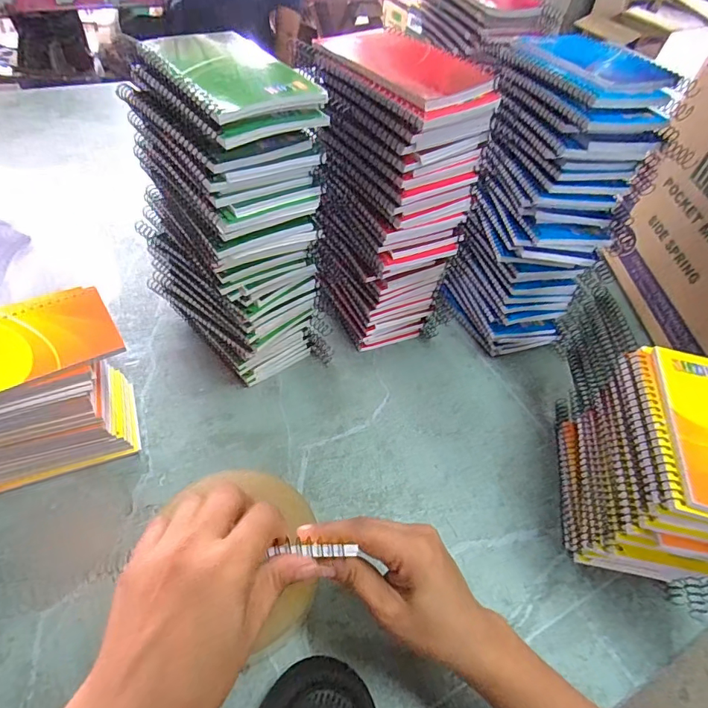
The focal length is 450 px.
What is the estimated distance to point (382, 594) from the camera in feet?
0.887

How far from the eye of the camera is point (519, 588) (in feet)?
1.245

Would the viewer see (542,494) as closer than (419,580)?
No

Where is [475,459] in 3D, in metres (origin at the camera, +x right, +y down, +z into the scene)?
(0.121, 0.105, 0.451)

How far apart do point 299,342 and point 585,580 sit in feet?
1.150

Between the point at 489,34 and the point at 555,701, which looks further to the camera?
the point at 489,34

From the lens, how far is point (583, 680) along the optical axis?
1.130 feet

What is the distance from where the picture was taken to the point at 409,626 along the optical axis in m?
0.264

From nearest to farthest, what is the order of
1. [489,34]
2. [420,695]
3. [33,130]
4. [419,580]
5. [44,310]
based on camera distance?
[419,580]
[420,695]
[44,310]
[489,34]
[33,130]

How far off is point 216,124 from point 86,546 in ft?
1.106

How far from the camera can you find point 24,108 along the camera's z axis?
0.877 m

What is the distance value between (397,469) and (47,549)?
0.302 m

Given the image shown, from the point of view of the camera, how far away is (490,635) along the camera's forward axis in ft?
0.897

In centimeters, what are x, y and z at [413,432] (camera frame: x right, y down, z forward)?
(6.1, 8.1, 46.4)

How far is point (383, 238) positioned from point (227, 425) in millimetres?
238

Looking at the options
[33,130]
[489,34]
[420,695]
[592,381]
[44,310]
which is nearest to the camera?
[420,695]

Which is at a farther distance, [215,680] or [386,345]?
[386,345]

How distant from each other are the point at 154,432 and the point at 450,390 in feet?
1.012

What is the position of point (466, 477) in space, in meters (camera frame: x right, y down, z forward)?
(0.108, 0.119, 0.438)

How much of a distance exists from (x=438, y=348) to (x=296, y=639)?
0.333 m

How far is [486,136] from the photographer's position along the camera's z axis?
36.6cm

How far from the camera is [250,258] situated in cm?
36.0

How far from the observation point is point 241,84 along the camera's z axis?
297 millimetres
